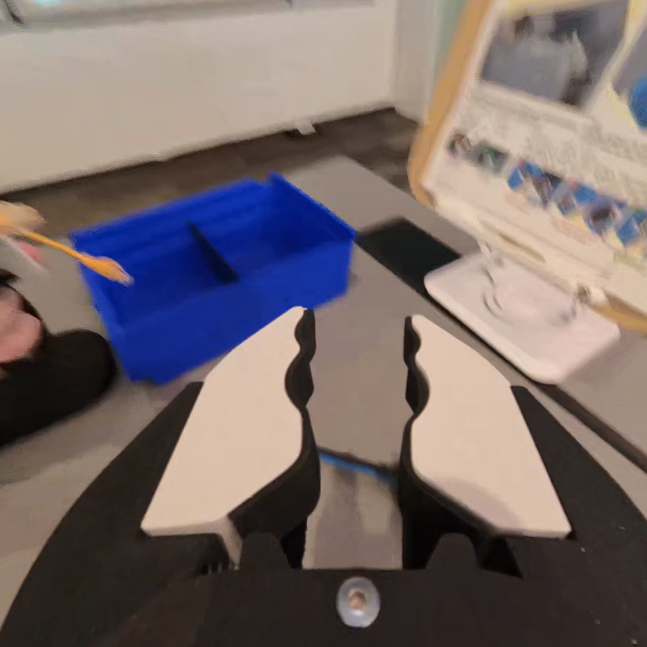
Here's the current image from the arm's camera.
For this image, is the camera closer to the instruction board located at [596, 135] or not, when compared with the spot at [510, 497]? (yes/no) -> No.
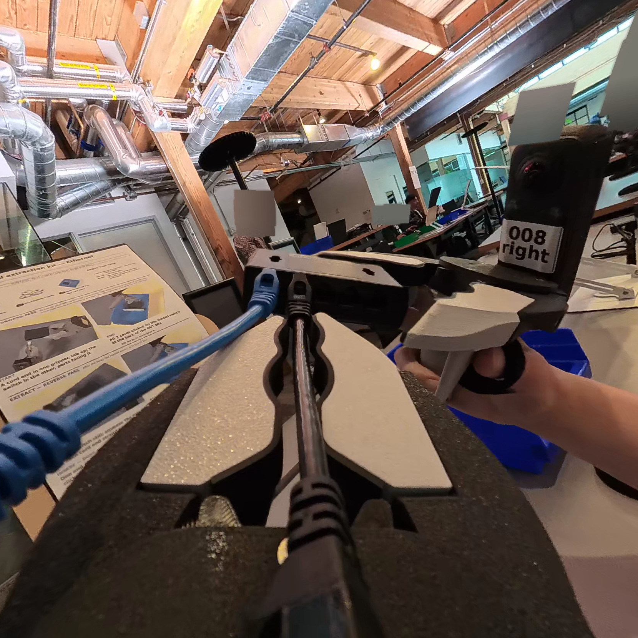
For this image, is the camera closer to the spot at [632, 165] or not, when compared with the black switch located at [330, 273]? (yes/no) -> No.
